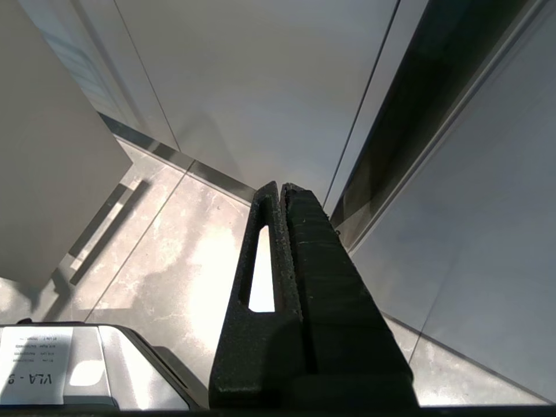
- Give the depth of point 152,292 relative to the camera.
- Approx. 0.789 metres.
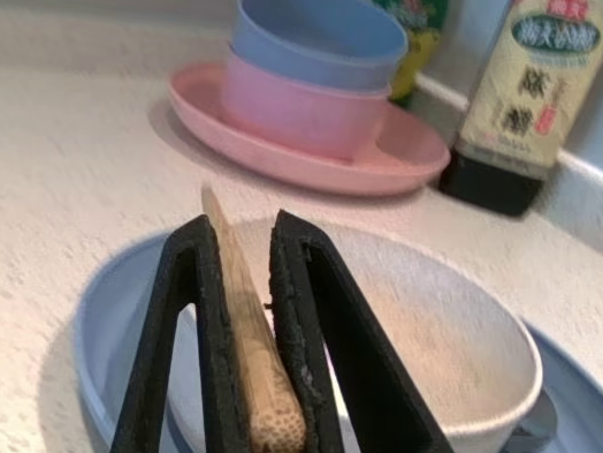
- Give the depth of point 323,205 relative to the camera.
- Approx. 0.471 metres.
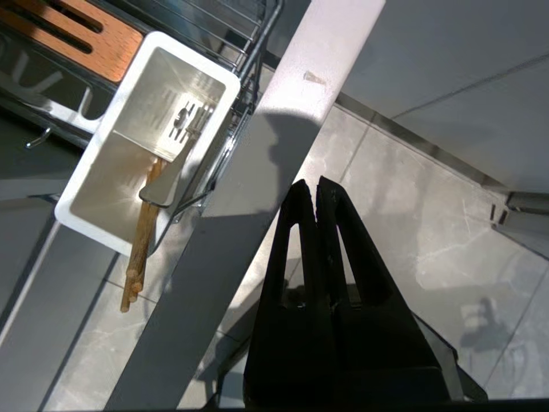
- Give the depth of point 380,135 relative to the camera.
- Approx. 0.932 metres.
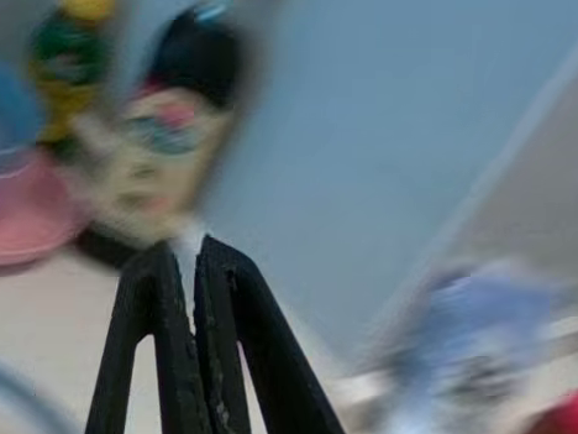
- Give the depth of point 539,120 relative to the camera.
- Approx. 0.468 metres.
